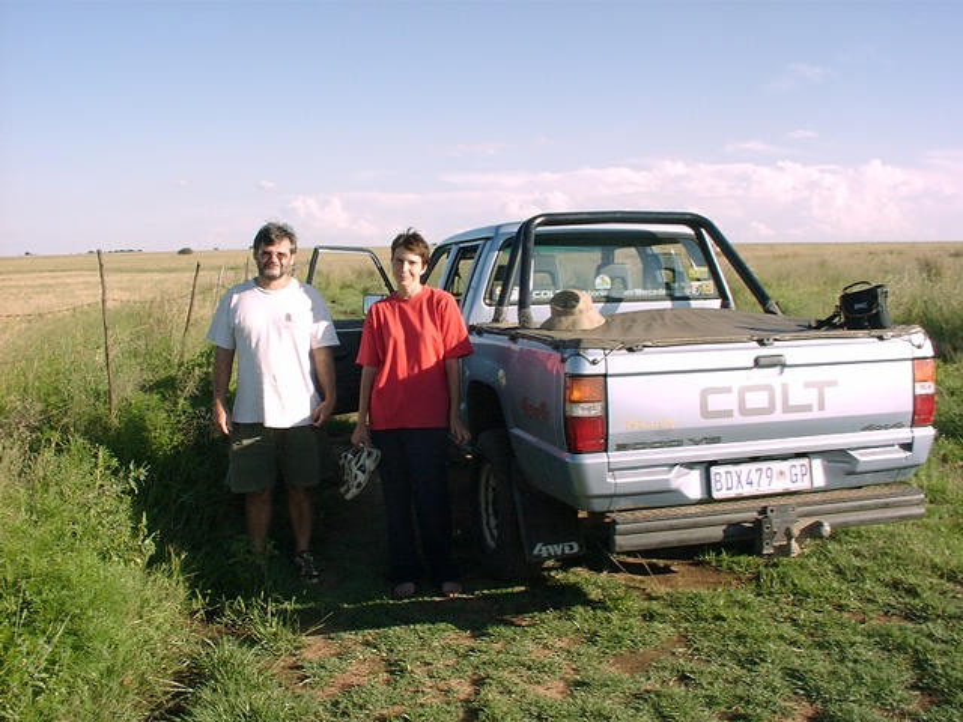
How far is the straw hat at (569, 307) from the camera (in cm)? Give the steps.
Edge pixels: (542, 323), (604, 322)
True size ≈ 32.2 cm
Apparent size = √((604 − 542)² + (323 − 322)²) = 62 px
Focal length ≈ 830 px
Depth = focal length × true size / apparent size = 830 × 32.2 / 62 = 431.1 cm
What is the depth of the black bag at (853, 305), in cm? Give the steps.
Edge pixels: (814, 325), (891, 325)
True size ≈ 39.7 cm
Apparent size = 891 − 814 = 77 px
Depth = focal length × true size / apparent size = 830 × 39.7 / 77 = 427.9 cm
